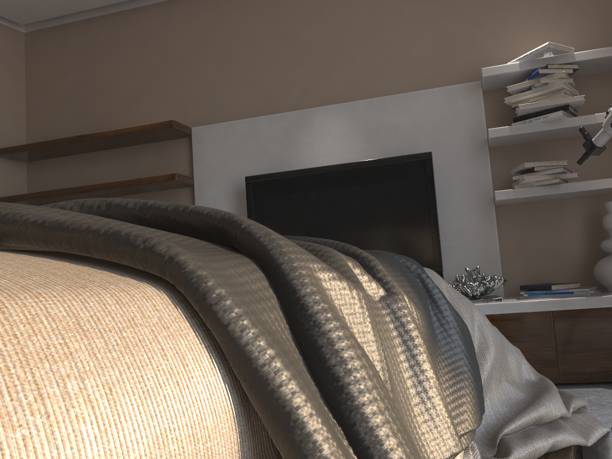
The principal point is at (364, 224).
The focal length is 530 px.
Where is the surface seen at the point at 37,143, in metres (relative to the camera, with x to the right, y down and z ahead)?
(-2.11, -0.53, 3.40)

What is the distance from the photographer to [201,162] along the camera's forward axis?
3.32 meters

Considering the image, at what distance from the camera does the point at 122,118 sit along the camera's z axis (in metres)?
3.53

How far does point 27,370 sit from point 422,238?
260 centimetres

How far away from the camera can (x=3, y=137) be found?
3.57 m

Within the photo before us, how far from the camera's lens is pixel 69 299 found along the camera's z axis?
0.97 ft

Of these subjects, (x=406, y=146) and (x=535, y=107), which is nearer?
(x=535, y=107)

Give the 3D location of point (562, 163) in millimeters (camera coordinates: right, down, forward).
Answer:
(1001, -306, 2645)

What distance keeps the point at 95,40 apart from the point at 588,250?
3462mm

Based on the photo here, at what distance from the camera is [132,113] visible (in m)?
3.52

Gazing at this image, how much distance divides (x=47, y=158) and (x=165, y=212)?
375 cm

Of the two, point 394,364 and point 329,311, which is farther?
point 394,364

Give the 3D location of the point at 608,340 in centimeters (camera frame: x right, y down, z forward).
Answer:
(107, 51, 230)

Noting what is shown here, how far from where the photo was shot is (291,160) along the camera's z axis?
10.4 ft

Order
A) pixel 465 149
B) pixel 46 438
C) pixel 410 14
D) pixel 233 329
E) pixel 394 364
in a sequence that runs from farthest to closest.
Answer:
pixel 410 14
pixel 465 149
pixel 394 364
pixel 233 329
pixel 46 438

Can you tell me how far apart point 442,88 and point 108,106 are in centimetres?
226

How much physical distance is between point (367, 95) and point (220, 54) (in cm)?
104

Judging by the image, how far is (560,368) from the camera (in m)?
2.34

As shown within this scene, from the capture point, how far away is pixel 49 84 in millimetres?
3702

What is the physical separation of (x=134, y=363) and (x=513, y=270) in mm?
2729

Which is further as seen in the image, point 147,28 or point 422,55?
point 147,28

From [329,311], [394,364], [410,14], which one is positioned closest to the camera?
[329,311]

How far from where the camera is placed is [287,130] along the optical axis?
126 inches
